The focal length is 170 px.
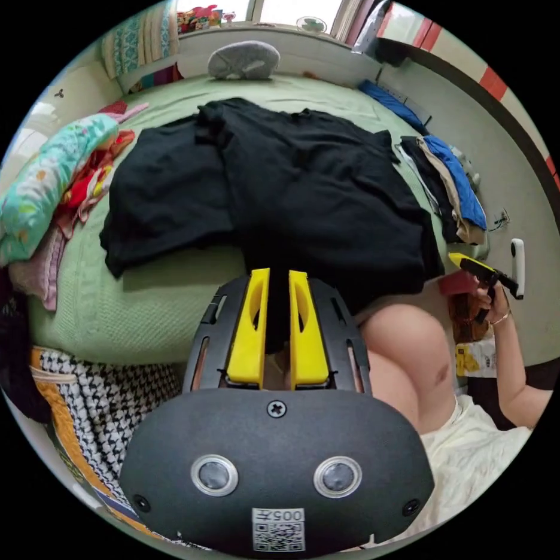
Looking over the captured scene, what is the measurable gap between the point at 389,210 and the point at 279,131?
0.369 m

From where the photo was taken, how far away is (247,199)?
24.7 cm

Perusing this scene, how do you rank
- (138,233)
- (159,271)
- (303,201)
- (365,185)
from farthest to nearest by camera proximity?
(365,185)
(303,201)
(159,271)
(138,233)

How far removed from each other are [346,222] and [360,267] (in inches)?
3.77

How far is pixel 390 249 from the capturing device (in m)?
0.325

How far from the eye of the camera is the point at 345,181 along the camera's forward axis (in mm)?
366

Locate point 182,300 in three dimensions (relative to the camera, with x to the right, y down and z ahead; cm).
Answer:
(-16.2, 3.3, 25.1)

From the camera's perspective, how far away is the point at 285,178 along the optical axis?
0.292 meters

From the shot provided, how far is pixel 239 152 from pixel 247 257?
0.214 metres

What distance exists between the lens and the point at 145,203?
0.710 feet

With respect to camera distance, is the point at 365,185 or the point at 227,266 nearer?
the point at 227,266

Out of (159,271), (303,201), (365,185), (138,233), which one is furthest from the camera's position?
(365,185)

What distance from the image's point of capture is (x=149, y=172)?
0.724ft

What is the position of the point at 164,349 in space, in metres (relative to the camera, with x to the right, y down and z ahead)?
(-0.214, 0.128, 0.249)

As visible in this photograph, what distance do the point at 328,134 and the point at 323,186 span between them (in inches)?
10.88

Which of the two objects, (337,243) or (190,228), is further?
(337,243)

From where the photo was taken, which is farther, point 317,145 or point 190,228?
point 317,145

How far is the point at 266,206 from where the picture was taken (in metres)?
0.256

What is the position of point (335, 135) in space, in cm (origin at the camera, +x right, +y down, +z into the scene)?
(18.3, -47.6, 41.3)

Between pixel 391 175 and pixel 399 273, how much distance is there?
0.324 m

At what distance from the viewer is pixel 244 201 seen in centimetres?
24.5

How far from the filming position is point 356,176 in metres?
0.376

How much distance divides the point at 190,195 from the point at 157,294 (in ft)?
0.592
